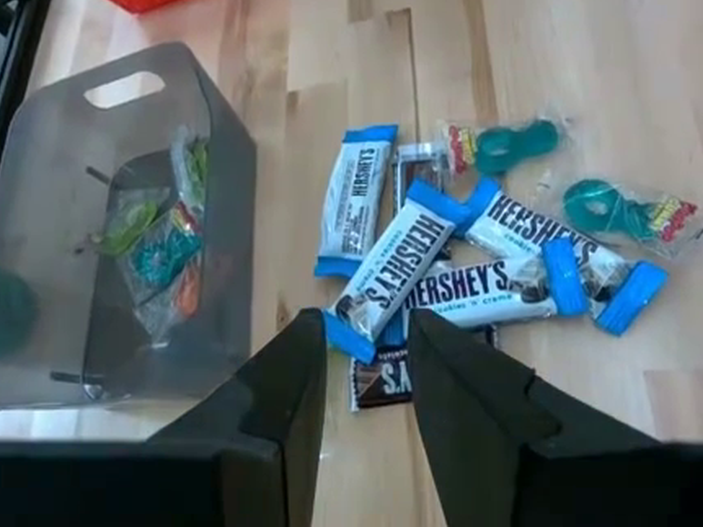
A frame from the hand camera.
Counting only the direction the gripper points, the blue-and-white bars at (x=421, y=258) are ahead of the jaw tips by 14.3cm.
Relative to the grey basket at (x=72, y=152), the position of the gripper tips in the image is lower.
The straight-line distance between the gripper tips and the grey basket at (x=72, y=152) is 31.9cm.
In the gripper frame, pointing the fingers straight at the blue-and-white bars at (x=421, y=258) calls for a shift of 3.9cm right and 4.2cm down.
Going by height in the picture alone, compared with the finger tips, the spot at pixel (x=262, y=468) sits lower.
